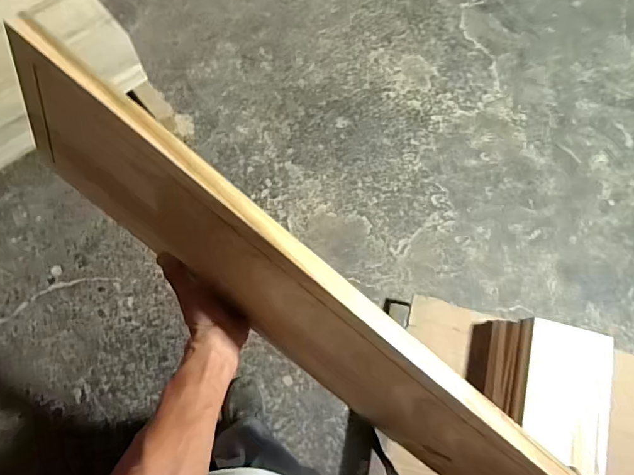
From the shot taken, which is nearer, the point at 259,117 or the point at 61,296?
the point at 61,296

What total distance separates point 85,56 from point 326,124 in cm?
78.4

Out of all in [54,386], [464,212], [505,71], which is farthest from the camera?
[505,71]

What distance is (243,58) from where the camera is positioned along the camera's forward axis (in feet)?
5.393

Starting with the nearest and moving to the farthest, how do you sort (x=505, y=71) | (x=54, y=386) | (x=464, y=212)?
(x=54, y=386)
(x=464, y=212)
(x=505, y=71)

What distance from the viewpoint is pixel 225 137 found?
1.549 meters

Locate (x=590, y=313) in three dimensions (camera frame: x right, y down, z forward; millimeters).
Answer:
(888, 248, 1408)

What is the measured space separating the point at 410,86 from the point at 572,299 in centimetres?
94.7

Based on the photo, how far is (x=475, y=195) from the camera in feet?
5.045

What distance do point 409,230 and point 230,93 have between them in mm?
824

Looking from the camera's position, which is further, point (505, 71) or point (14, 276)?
point (505, 71)

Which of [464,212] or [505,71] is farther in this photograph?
[505,71]

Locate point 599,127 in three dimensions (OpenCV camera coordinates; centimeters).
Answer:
(105.4, -40.7, 163.6)

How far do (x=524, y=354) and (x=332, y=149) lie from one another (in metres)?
0.894

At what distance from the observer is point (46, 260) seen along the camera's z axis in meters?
1.390

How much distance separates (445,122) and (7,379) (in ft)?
5.515

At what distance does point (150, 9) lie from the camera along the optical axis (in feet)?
5.528

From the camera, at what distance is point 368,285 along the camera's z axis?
142.2 centimetres

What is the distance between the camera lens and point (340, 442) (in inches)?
48.08

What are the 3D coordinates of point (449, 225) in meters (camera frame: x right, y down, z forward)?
(0.456, -0.038, 1.495)

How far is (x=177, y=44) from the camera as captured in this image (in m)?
1.629

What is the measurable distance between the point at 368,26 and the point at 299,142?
23.24 inches

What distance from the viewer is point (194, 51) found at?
5.360 feet
